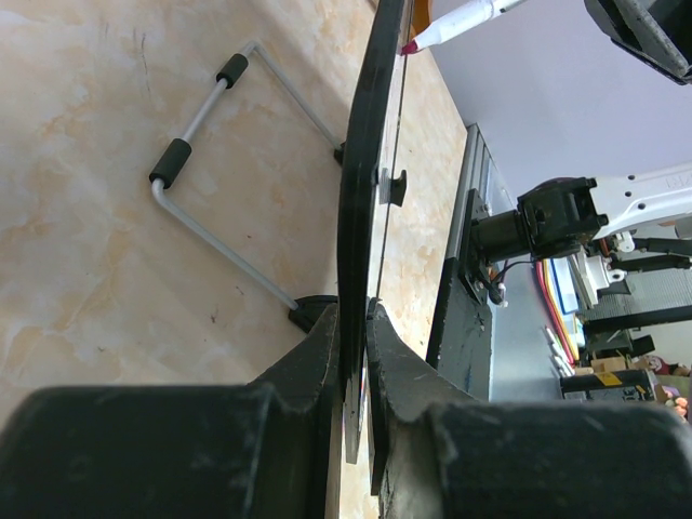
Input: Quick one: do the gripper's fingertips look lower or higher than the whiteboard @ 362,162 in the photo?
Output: Lower.
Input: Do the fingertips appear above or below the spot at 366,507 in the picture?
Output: Above.
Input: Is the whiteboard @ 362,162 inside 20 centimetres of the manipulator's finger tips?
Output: Yes.
